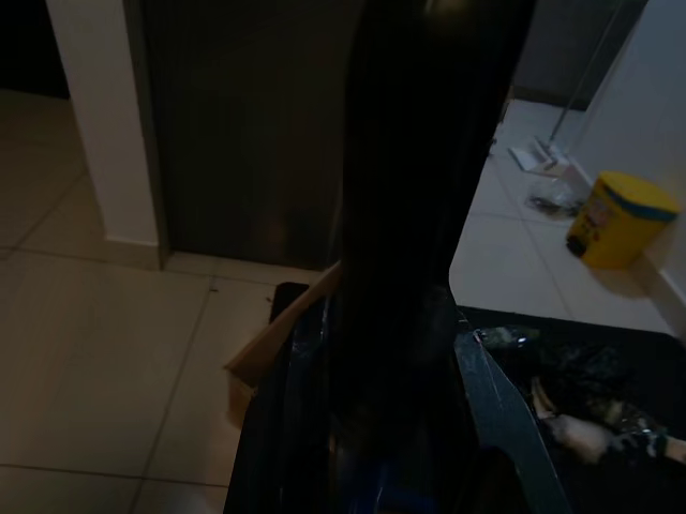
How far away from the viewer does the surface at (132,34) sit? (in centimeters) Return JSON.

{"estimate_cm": 81.4}

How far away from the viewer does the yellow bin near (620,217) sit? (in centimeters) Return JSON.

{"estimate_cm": 137.0}

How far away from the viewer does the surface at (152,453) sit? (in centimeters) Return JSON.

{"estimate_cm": 84.7}

